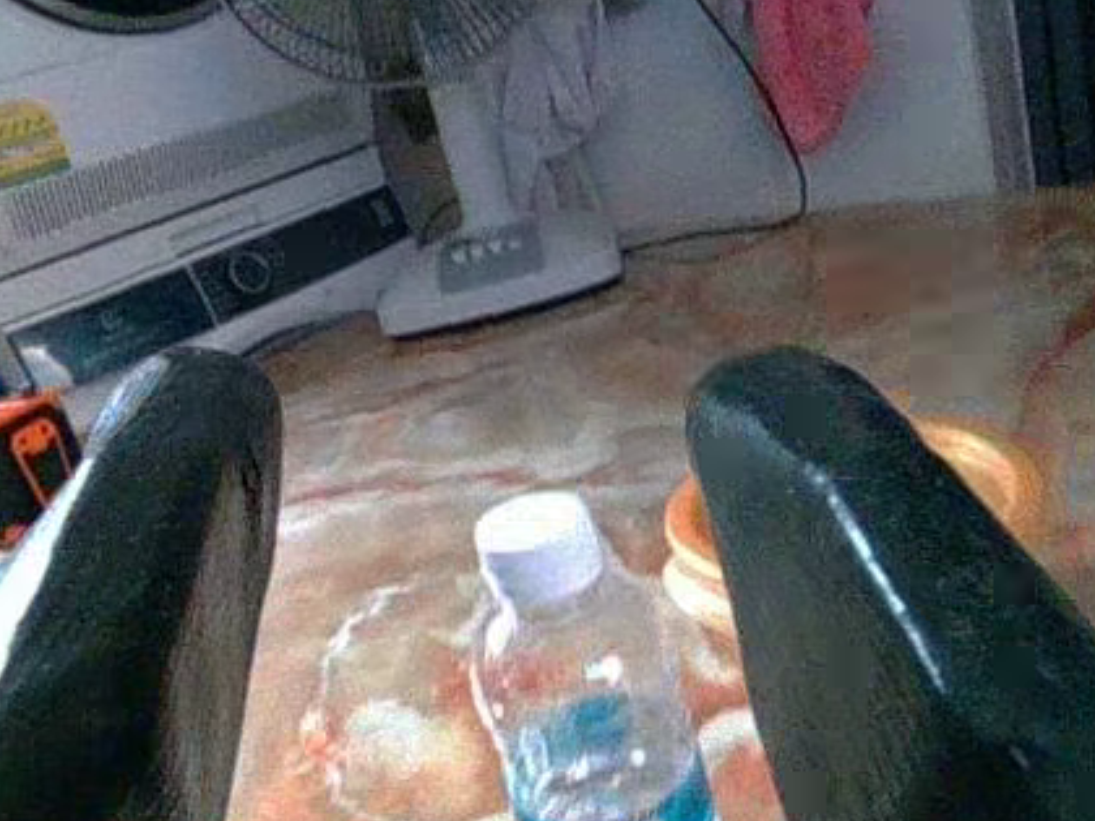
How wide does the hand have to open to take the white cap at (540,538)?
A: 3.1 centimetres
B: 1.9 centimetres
A
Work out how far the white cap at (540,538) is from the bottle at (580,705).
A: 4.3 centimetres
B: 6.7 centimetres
A
